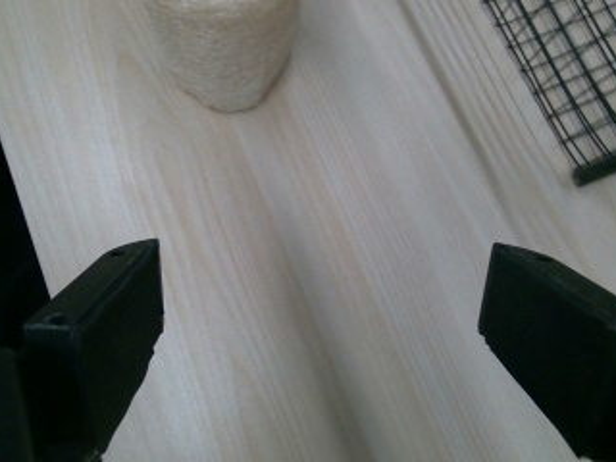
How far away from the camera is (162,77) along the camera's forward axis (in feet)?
0.66

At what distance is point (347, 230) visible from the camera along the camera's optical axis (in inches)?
7.58

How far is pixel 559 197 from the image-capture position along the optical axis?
199 mm

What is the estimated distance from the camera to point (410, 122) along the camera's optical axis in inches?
7.95

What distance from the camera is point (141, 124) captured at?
0.646 ft

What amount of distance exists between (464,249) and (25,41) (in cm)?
23.8

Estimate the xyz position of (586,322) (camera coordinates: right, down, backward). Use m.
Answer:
(0.046, 0.015, -0.072)

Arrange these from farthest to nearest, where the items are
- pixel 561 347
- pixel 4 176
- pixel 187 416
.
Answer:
pixel 4 176
pixel 187 416
pixel 561 347

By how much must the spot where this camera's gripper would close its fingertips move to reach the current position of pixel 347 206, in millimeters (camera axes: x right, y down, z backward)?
(17, -18, -81)

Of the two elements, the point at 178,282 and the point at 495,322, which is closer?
the point at 495,322

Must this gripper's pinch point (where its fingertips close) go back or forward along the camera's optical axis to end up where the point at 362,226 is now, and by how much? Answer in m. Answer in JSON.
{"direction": "forward", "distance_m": 0.080}

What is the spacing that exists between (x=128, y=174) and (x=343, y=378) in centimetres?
13.6

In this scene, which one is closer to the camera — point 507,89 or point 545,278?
point 545,278

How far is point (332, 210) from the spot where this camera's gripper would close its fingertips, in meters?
0.08

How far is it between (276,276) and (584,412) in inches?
5.15

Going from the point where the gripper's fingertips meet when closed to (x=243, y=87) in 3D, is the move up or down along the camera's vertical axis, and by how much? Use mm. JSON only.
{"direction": "up", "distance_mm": 68}

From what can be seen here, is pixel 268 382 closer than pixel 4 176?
Yes

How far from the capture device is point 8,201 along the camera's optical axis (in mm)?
297

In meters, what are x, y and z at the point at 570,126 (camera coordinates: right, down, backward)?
(0.123, -0.049, -0.204)

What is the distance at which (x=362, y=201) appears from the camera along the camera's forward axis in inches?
7.67

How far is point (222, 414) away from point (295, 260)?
0.241ft

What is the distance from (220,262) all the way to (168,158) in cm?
5.6

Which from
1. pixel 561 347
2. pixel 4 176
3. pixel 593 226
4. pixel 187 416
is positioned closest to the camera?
pixel 561 347

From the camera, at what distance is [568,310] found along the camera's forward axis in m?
0.08

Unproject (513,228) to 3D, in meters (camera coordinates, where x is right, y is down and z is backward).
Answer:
(0.093, -0.001, -0.196)

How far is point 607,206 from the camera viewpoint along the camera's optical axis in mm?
199

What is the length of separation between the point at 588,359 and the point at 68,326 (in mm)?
83
